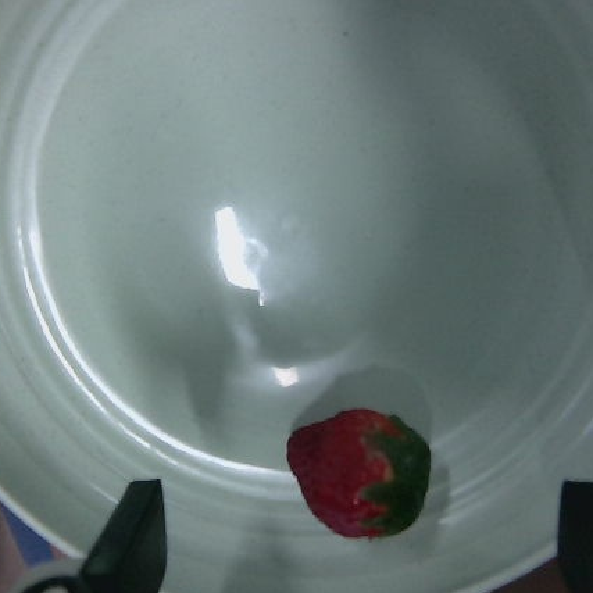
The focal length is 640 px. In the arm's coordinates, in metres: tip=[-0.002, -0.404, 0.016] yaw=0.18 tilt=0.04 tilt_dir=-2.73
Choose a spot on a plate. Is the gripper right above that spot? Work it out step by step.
Plate: at (202, 204)
Where the gripper would land: (344, 520)
Error right in the image ≈ -0.035 m
Error up in the image ≈ 0.080 m
Image right, in the arm's axes = (cos(yaw), sin(yaw)) = (cos(0.18), sin(0.18)) = (0.984, 0.179)
Image up, in the arm's axes = (-sin(yaw), cos(yaw)) = (-0.179, 0.984)
Move = error right × image right + error up × image up = -0.035 × (0.984, 0.179) + 0.080 × (-0.179, 0.984) = (-0.049, 0.072) m
Target = tip + move = (-0.002, -0.404) + (-0.049, 0.072) = (-0.051, -0.332) m
Distance to move = √((-0.049)² + 0.072²) = 0.087 m
Lined up (within 0.02 m)? 0.087 ≥ 0.02, so no
